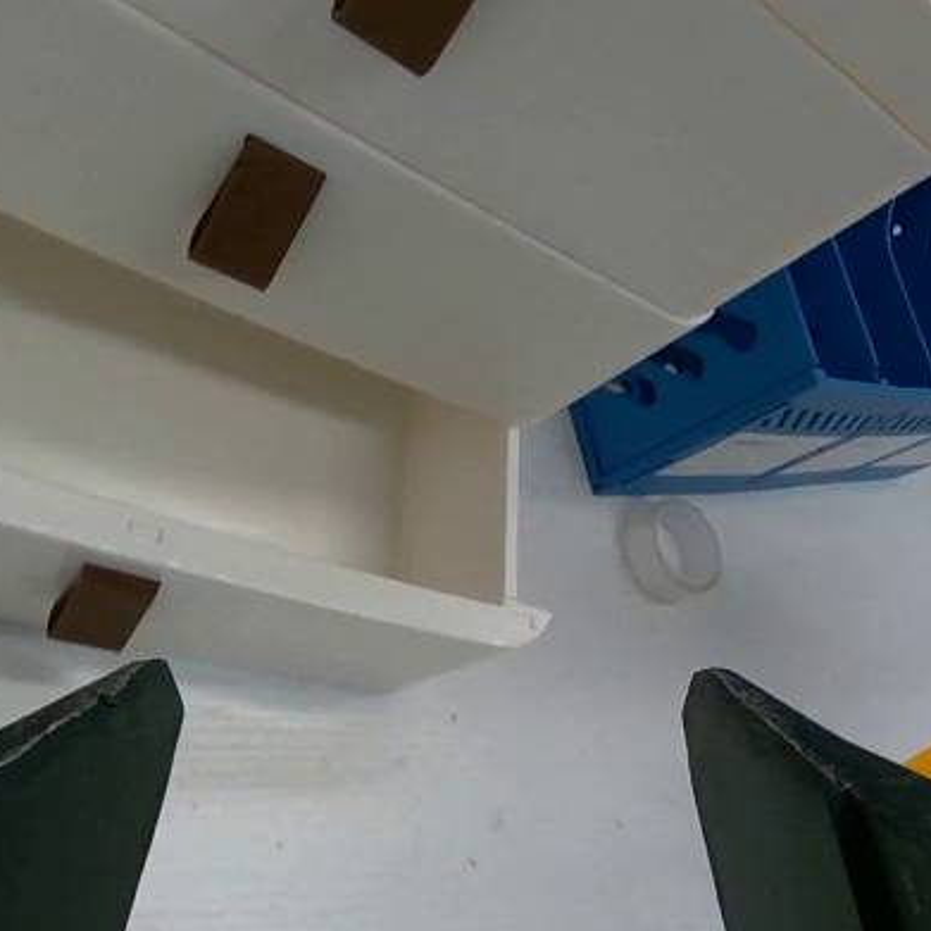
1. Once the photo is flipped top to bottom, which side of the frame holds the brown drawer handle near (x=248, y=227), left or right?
left
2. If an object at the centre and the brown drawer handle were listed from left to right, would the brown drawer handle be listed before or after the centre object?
before
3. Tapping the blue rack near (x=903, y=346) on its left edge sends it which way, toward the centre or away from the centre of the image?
away from the centre
